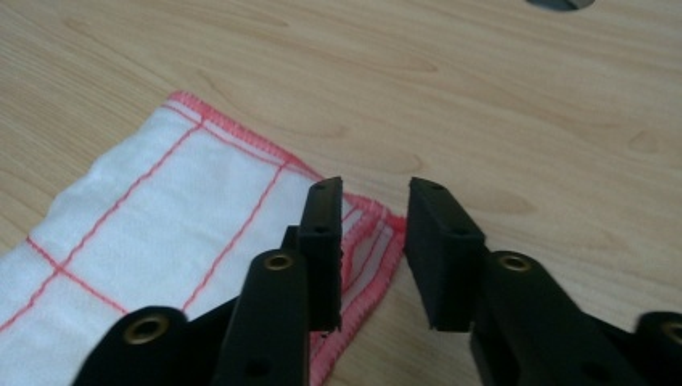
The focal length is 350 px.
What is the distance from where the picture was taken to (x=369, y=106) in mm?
183

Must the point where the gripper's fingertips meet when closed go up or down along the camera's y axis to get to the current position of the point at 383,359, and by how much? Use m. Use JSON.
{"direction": "down", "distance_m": 0.052}

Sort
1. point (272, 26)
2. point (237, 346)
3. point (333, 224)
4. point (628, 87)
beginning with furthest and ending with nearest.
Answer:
1. point (272, 26)
2. point (628, 87)
3. point (333, 224)
4. point (237, 346)

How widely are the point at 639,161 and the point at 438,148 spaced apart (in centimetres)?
9.1

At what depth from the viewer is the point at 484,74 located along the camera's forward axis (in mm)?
190

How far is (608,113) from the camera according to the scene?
0.173m

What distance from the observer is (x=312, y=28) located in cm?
21.6

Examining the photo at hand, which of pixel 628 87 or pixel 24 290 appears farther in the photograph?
pixel 628 87

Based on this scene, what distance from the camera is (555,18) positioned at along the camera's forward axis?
21.0 cm

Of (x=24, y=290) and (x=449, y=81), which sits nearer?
(x=24, y=290)

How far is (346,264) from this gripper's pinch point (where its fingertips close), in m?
0.033

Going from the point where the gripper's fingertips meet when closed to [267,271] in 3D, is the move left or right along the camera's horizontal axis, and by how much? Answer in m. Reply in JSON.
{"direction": "left", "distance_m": 0.023}

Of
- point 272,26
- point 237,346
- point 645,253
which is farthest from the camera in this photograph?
point 272,26

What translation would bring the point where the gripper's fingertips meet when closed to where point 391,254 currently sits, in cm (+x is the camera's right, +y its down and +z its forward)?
(1.2, 1.7, 3.1)

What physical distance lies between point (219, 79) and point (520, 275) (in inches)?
7.32

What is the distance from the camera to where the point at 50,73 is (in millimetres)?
209

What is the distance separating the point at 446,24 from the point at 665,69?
4.63 inches

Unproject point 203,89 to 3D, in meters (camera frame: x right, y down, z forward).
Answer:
(-0.076, -0.059, 0.195)

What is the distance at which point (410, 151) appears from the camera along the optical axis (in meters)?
0.168

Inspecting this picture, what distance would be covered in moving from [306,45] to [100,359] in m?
0.194

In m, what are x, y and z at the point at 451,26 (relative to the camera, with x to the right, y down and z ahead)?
(0.068, -0.102, 0.211)

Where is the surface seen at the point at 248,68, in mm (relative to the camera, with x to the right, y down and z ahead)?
(-53, -73, 202)

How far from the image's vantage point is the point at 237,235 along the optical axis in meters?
0.152

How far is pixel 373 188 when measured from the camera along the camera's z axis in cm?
16.0

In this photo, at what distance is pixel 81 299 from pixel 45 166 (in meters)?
0.080

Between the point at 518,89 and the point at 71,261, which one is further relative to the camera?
the point at 518,89

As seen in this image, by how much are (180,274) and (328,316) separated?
9.1cm
